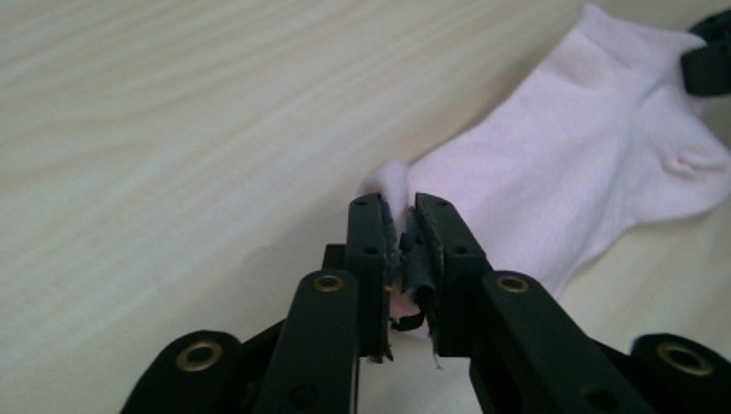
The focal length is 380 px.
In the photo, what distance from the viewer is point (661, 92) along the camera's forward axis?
151 millimetres

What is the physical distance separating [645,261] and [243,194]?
167 mm

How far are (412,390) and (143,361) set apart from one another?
0.087 m

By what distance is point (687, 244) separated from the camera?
6.38 inches

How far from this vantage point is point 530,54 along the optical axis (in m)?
0.190

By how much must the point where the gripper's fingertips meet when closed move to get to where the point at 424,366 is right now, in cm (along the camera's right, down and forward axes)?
(1.1, 4.7, 1.5)

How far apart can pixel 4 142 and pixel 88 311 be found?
0.073m

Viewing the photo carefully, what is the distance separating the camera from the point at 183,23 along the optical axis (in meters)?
0.166

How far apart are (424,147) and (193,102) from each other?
98 mm

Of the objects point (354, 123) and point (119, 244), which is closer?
point (119, 244)

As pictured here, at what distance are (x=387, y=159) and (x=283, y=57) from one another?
0.218ft

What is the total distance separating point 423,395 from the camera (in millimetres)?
125

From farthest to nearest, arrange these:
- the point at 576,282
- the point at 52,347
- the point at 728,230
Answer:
the point at 728,230 → the point at 576,282 → the point at 52,347

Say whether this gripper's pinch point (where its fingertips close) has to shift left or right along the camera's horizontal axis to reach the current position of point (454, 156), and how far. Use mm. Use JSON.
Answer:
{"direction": "right", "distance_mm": 25}

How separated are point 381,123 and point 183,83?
0.277 feet

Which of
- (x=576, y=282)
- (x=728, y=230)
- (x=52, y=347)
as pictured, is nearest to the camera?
(x=52, y=347)

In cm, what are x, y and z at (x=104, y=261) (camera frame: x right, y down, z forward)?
(-8.9, 1.8, 12.6)

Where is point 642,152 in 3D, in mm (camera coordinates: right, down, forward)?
(115, -23, 154)

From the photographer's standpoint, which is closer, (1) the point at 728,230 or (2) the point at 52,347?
(2) the point at 52,347

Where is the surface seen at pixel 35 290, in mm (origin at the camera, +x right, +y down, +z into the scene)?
(-107, 27, 120)

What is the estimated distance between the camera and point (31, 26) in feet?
0.505

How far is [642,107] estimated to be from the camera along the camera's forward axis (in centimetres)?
15.1

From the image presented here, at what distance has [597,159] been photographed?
140 millimetres

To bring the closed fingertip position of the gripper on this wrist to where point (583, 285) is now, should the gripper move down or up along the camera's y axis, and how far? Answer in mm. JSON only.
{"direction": "down", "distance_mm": 24}

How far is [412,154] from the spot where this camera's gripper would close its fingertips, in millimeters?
55

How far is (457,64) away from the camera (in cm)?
18.1

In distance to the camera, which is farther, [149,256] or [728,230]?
[728,230]
